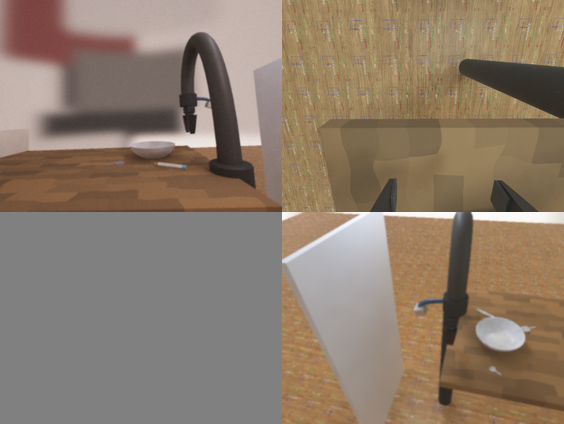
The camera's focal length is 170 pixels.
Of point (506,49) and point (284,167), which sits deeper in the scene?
Point (284,167)
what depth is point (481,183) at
19.8 cm
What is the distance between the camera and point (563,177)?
19.9 cm
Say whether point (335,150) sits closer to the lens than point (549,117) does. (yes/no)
Yes
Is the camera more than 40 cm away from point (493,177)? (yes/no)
No
